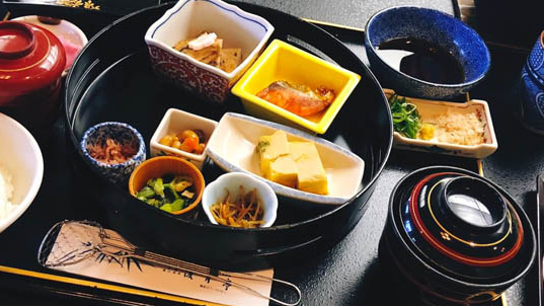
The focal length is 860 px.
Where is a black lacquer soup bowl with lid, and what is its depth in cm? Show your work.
Location: (456, 239)
Edge pixels: (391, 197), (517, 280)
Size in pixels = sqrt((517 - 391)^2 + (280 - 197)^2) = 151 px
True size ≈ 9.6 cm
Distance from the camera = focal length * true size / size in pixels = 860 * 9.6 / 151 = 54.7 cm
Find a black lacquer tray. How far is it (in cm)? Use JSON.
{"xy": [323, 276], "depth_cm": 59.6}
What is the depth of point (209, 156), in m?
0.62
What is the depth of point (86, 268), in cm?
57.3
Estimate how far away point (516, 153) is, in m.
0.71
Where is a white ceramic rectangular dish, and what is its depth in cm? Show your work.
Location: (246, 159)
Edge pixels: (214, 135), (360, 183)
Size in pixels = sqrt((360 - 214)^2 + (183 - 135)^2) = 154 px
True size ≈ 11.4 cm
Distance from the camera = focal length * true size / size in pixels = 860 * 11.4 / 154 = 63.7 cm
